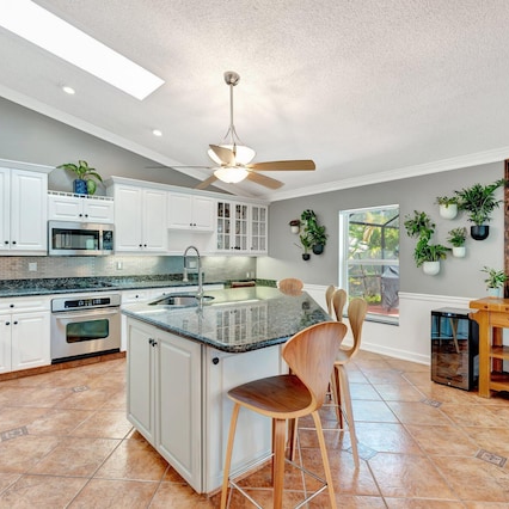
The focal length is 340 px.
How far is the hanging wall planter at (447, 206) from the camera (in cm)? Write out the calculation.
Edges: (447, 196), (447, 219)
Actual size ≈ 25.4 cm
Apparent size = 219 − 196 = 23 px
Distance from the camera = focal length × actual size / apparent size = 340 × 25.4 / 23 = 375.5 cm
